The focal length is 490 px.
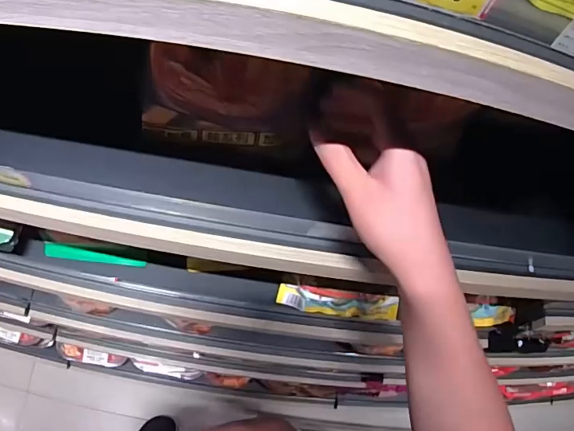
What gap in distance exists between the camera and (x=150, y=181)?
52.0cm

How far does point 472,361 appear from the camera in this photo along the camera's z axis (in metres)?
0.404

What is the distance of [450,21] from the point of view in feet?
0.796

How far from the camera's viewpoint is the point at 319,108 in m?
0.443

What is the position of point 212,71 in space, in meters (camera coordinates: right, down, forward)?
(-0.068, -0.134, 0.441)

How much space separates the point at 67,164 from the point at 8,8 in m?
0.316

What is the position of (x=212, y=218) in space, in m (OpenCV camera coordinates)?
(-0.073, 0.003, 0.478)

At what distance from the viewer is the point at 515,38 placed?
24.9cm

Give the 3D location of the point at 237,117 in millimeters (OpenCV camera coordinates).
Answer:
(-47, -96, 470)

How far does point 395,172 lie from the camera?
1.255 ft

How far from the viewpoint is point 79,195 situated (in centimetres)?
45.3

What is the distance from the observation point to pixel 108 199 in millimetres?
458

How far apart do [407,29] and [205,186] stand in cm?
34.6

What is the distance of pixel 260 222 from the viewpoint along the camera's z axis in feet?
1.593
